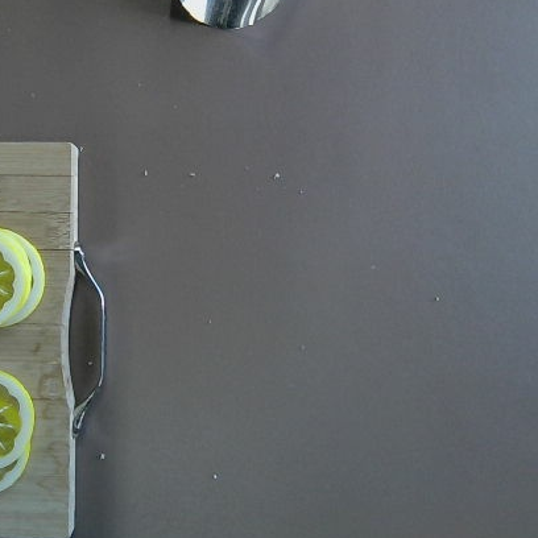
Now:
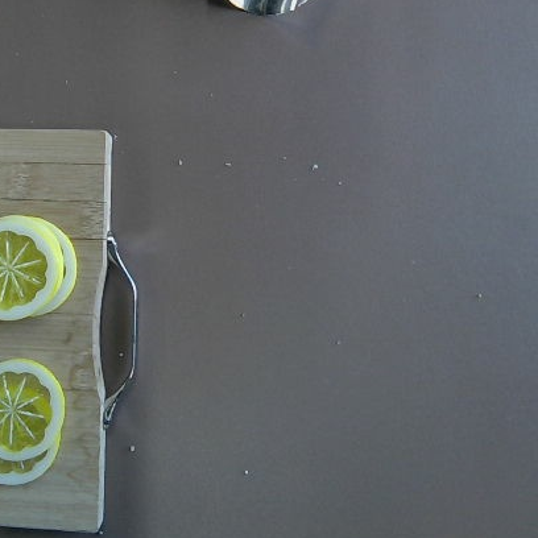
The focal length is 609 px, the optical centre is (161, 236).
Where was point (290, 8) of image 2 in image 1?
[249, 22]
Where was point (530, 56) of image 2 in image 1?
[481, 66]
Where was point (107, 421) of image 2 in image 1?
[77, 429]
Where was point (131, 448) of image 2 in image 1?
[101, 456]
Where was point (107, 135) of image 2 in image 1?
[73, 147]
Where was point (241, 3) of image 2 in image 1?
[202, 17]
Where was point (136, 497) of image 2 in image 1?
[107, 505]
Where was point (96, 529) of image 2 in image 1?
[67, 537]
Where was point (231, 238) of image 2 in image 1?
[196, 246]
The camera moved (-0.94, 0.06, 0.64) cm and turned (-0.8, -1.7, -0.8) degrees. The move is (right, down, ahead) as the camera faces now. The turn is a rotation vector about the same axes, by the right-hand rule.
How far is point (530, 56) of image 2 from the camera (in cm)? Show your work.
In image 1: (481, 66)
Lens distortion: small
Without the rotation = (481, 66) rotated by (0.8, 1.7, 0.8) degrees = (508, 59)
Parallax in x = 508 − 530 = -22 px
Pixels from centre = 508 − 161 = 347 px
Depth = (focal length × move right − pixels from centre × move ahead) / parallax = (609 × (-0.94) − 347 × 0.64) / (-22) = (-572.46 − 222.08) / (-22) = -794.54 / (-22) = 36.1 cm
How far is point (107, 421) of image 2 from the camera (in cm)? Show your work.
In image 1: (77, 429)
Lens distortion: small
Without the rotation = (77, 429) rotated by (0.8, 1.7, 0.8) degrees = (93, 418)
Parallax in x = 93 − 107 = -14 px
Pixels from centre = 93 − 161 = -68 px
Depth = (focal length × move right − pixels from centre × move ahead) / parallax = (609 × (-0.94) − (-68) × 0.64) / (-14) = (-572.46 − (-43.52)) / (-14) = -528.94 / (-14) = 37.8 cm
